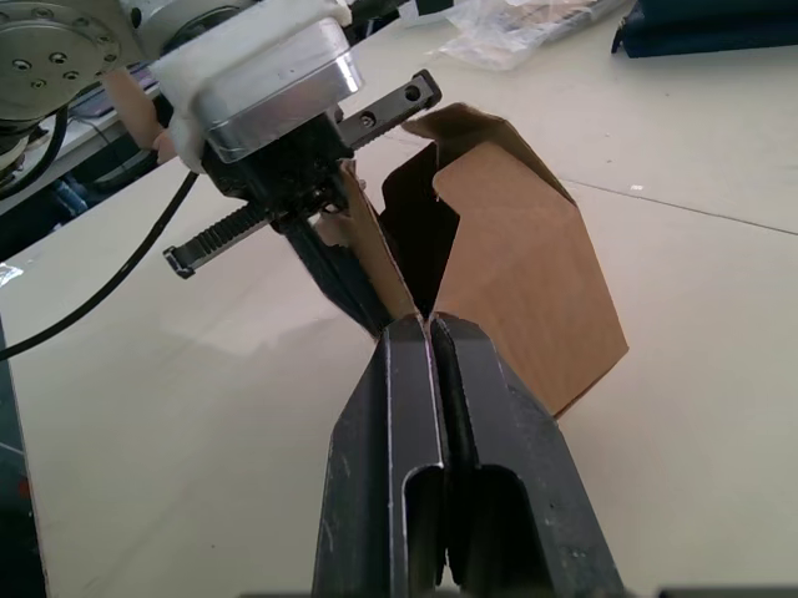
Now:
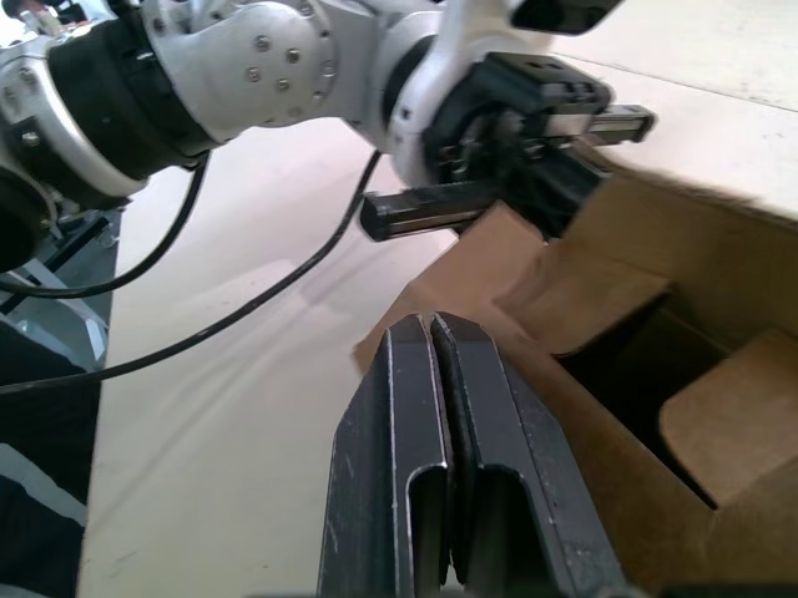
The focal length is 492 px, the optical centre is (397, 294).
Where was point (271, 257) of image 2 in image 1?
[176, 328]
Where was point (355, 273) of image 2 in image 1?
[252, 327]
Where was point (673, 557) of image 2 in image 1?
on the gripper
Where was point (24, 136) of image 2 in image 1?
out of view
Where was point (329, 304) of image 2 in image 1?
[235, 354]
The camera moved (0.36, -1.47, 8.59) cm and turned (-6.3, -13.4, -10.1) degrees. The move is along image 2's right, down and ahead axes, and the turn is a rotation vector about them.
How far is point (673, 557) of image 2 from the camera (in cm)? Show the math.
Same point in image 1: it moves with the camera, so can't triangulate
Depth by eye ≈ 7.2 cm
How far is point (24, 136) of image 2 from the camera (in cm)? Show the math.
Same point in image 1: out of view, so can't triangulate
Depth by eye ≈ 17.9 cm
